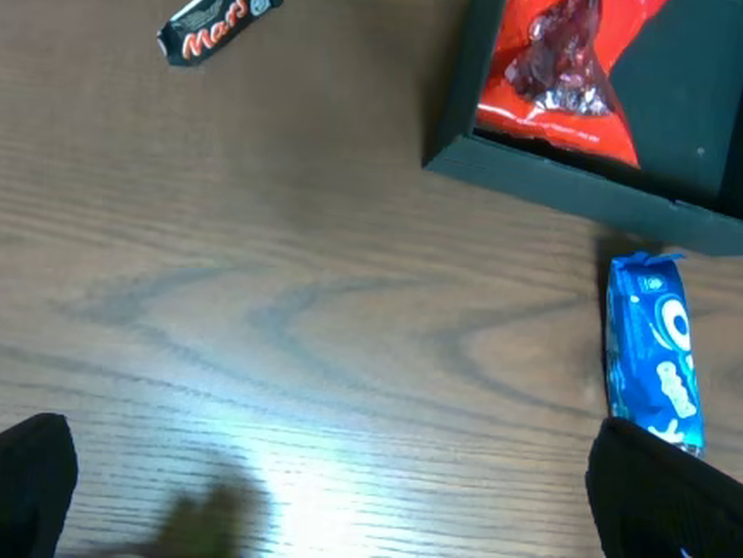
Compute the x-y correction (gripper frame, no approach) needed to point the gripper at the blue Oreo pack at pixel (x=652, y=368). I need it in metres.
0.188 m right, 0.133 m down
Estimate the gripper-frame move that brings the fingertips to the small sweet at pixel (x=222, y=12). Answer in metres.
0.063 m left, 0.051 m up, 0.291 m forward
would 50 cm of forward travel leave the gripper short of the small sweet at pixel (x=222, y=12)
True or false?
false
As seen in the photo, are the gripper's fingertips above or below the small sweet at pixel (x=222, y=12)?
below
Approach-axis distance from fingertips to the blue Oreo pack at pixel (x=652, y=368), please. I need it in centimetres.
18.8 cm
